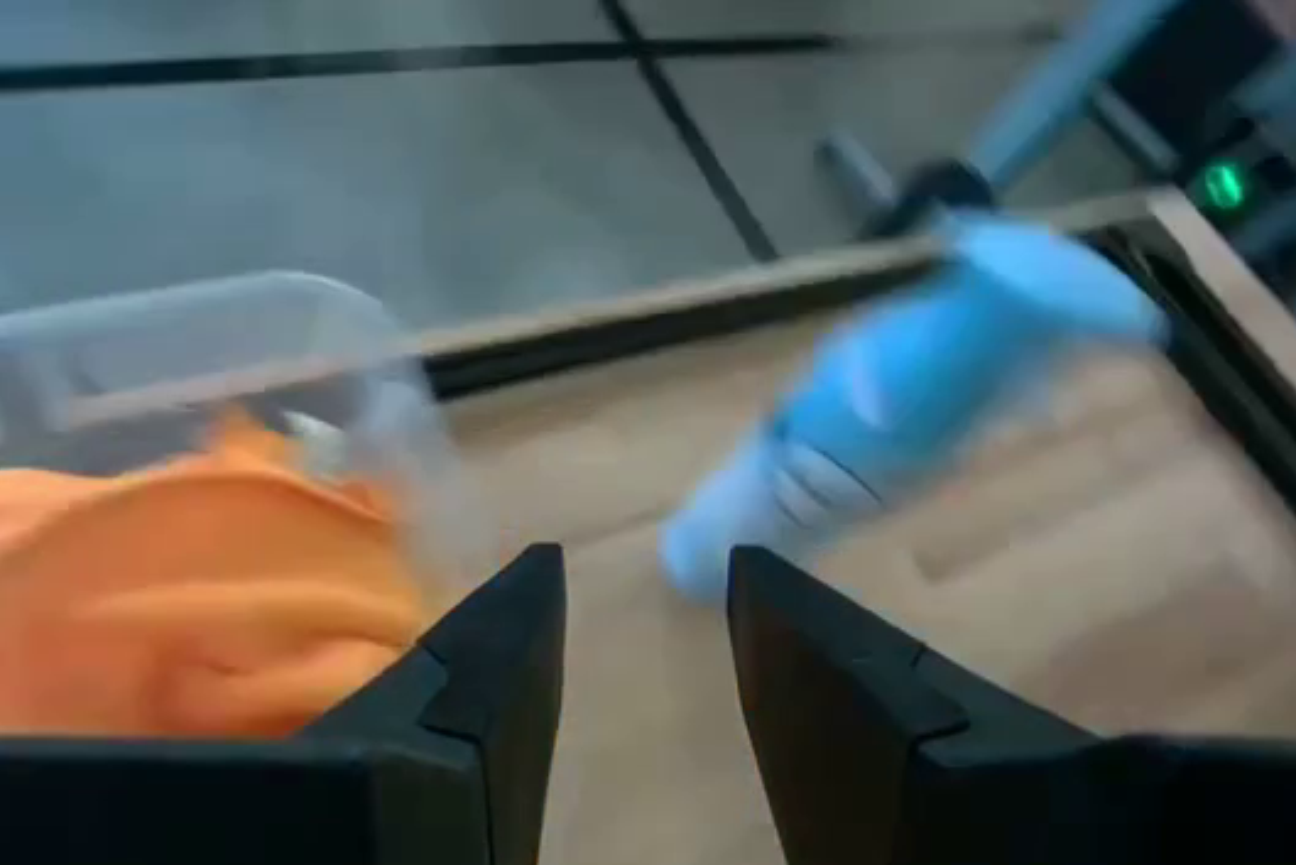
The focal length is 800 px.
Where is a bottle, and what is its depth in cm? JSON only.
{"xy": [924, 368], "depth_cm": 24.3}
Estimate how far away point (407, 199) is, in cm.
162.9
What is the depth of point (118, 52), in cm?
161.7
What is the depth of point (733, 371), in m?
0.484
